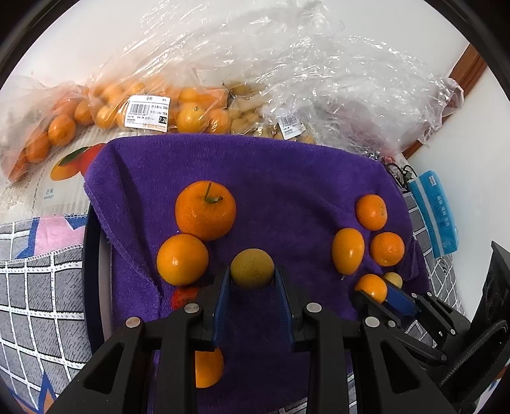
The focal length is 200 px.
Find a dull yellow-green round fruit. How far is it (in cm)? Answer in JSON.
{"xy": [252, 268], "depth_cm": 11.0}
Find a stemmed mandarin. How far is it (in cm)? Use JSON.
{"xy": [206, 210], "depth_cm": 11.8}
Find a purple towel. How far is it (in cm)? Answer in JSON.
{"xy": [287, 178], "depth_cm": 19.1}
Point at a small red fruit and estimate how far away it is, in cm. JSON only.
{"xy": [183, 296], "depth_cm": 10.8}
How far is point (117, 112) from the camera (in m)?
0.152
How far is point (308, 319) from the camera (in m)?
0.073
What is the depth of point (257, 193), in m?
0.177
